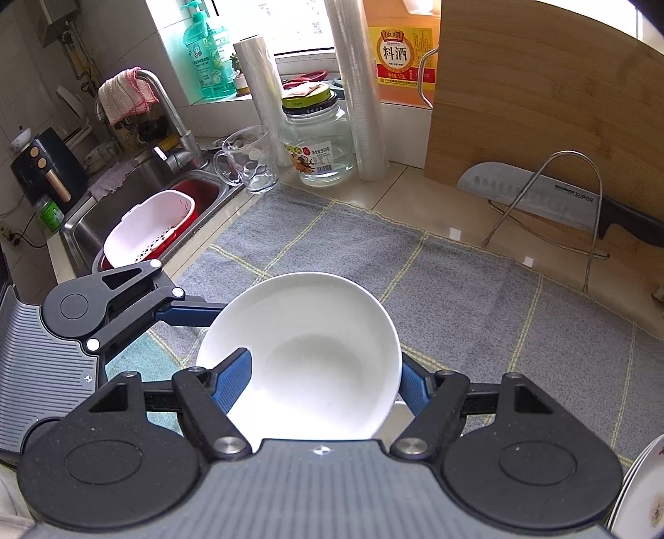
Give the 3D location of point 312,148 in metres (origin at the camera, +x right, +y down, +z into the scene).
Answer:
(-0.012, -0.193, 0.409)

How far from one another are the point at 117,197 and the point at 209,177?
468mm

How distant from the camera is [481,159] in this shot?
28.8 centimetres

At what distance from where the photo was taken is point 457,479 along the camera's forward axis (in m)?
0.044

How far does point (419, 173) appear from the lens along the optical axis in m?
0.444

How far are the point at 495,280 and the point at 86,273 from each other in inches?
28.59

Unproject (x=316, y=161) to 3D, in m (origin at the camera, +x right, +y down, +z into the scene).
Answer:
(-0.006, -0.181, 0.428)

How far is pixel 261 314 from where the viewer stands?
15.7 cm

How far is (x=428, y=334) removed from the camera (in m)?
0.287

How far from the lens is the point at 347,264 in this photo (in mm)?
350

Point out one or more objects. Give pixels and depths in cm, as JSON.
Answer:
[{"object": "grey checked cloth mat", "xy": [436, 282], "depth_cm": 32.0}]

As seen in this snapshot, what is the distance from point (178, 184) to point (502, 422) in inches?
28.19

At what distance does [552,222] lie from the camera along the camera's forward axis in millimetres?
266

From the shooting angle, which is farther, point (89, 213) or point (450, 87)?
point (89, 213)

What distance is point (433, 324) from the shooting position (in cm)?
29.1

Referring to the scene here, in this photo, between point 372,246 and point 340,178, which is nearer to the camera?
point 372,246

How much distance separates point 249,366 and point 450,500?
104 mm

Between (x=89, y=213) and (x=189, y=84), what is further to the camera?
(x=89, y=213)
